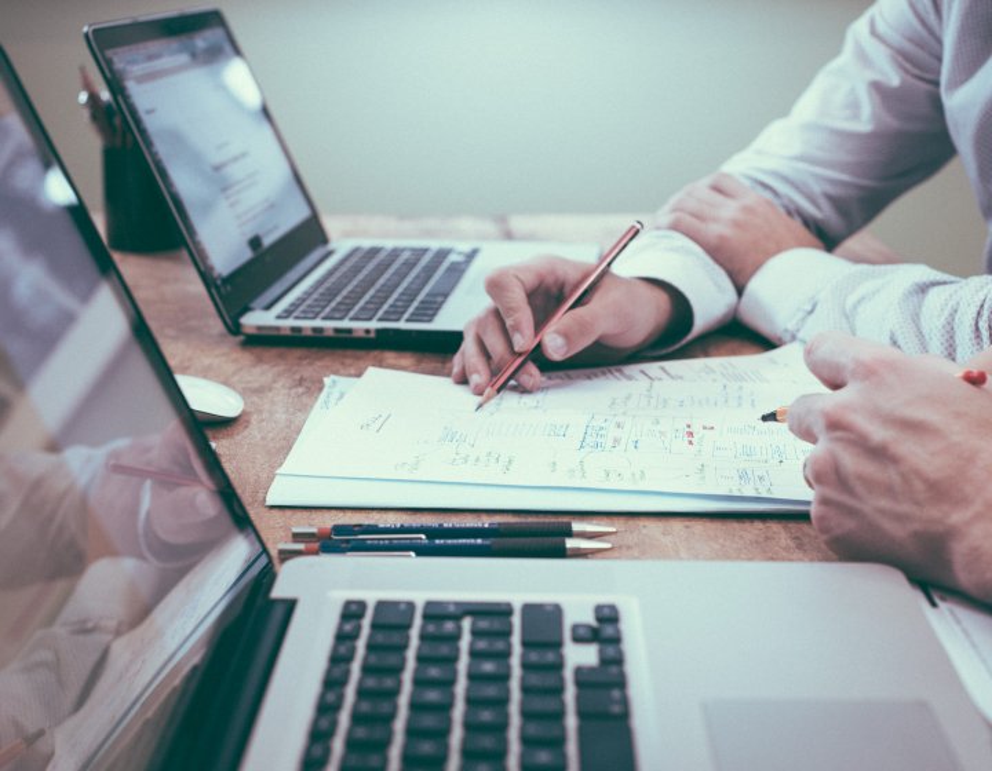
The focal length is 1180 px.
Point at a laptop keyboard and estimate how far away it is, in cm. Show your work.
Position in the image: (471, 689)
Edges: (320, 694), (626, 689)
Apparent span = sqrt((626 - 320)^2 + (694 - 689)^2) = 306 px
True span: about 10.9 cm
Depth = focal length * true span / apparent span = 1180 * 10.9 / 306 = 42.0 cm
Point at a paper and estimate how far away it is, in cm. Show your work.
Position in the image: (561, 441)
Edges: (288, 457), (805, 445)
Apparent span = sqrt((805 - 288)^2 + (457 - 445)^2) = 517 px
True span: about 25.8 cm
Depth = focal length * true span / apparent span = 1180 * 25.8 / 517 = 58.9 cm
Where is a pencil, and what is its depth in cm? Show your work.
Position in the image: (962, 375)
Edges: (761, 419), (987, 375)
Apparent span = sqrt((987 - 761)^2 + (419 - 375)^2) = 230 px
True span: about 10.1 cm
Depth = focal length * true span / apparent span = 1180 * 10.1 / 230 = 51.8 cm
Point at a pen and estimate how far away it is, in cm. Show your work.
Position in the image: (449, 547)
Edges: (279, 547), (612, 547)
Apparent span = 612 - 279 = 333 px
True span: about 14.3 cm
Depth = focal length * true span / apparent span = 1180 * 14.3 / 333 = 50.7 cm
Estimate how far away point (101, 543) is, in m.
0.42
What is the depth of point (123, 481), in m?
0.44
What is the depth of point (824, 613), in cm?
45.8
